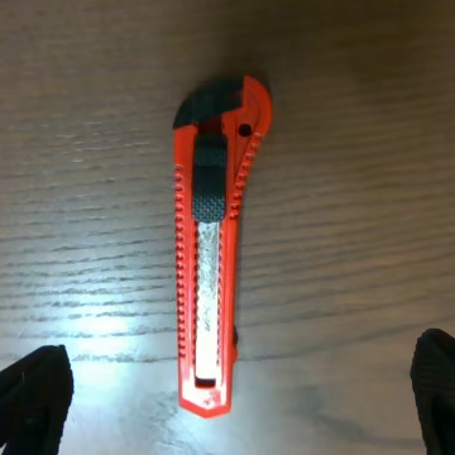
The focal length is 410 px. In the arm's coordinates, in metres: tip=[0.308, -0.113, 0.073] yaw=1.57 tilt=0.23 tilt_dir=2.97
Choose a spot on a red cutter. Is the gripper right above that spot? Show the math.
Red cutter: pixel (221, 124)
Spot straight below the gripper: (218, 273)
Offset right in the picture: about 0.001 m
Offset up in the picture: about 0.060 m
Picture right, in the arm's axes = (cos(yaw), sin(yaw)) = (cos(1.57), sin(1.57)) = (0.001, 1.000)
Picture up, in the arm's axes = (-sin(yaw), cos(yaw)) = (-1.000, 0.001)
Move = offset right * picture right + offset up * picture up = 0.001 * (0.001, 1.000) + 0.060 * (-1.000, 0.001) = (-0.060, 0.001) m
Target = tip + move = (0.308, -0.113) + (-0.060, 0.001) = (0.248, -0.112) m
Length of the move = sqrt((-0.060)^2 + 0.001^2) = 0.060 m
Lined up (within 0.02 m)? 0.060 >= 0.02, so no
